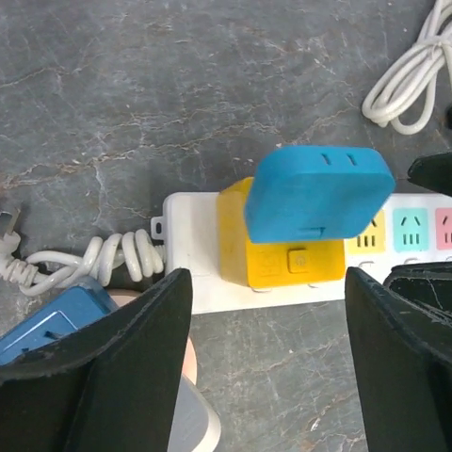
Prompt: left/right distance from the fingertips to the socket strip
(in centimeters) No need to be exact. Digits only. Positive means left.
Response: +5

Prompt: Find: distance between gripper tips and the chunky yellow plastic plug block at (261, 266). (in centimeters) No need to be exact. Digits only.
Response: 6

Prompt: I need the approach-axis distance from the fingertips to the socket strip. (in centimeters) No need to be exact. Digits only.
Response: 8

